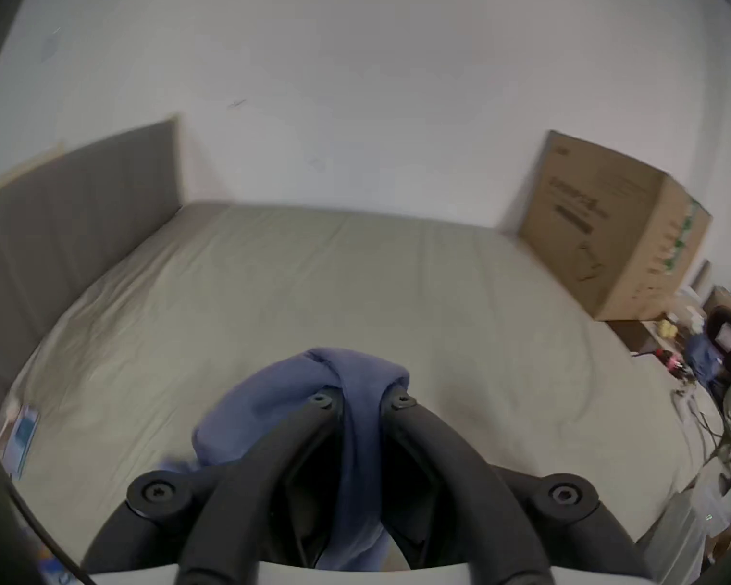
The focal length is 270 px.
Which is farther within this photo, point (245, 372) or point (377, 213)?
point (377, 213)

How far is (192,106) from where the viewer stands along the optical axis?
2.462 ft

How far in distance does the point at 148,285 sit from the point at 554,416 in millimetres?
959

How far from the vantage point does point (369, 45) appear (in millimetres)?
673

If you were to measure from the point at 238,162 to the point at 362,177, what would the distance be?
0.502 metres

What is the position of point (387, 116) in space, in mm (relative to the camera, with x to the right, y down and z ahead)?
(81, -632, 840)

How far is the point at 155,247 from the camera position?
27.22 inches

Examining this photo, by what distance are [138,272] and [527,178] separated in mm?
1470

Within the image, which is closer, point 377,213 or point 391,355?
point 391,355

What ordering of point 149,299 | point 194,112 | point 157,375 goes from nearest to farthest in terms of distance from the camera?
point 157,375
point 149,299
point 194,112

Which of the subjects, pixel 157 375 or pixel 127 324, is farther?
pixel 127 324

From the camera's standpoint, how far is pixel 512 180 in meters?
0.992

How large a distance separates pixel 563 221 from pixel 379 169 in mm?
739

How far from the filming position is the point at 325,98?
0.793 meters

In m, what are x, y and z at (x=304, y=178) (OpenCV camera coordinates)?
(-0.237, -0.439, 0.977)

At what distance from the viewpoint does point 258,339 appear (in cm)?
49.2

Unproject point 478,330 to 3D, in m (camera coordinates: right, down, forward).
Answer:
(0.257, 0.090, 0.588)

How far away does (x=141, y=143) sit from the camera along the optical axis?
59.7cm

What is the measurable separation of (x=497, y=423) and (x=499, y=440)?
32mm

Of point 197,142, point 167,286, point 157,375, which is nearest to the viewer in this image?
point 157,375

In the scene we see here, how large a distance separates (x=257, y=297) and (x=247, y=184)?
63.6cm

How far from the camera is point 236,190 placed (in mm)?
986

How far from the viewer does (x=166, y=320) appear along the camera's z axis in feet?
1.578
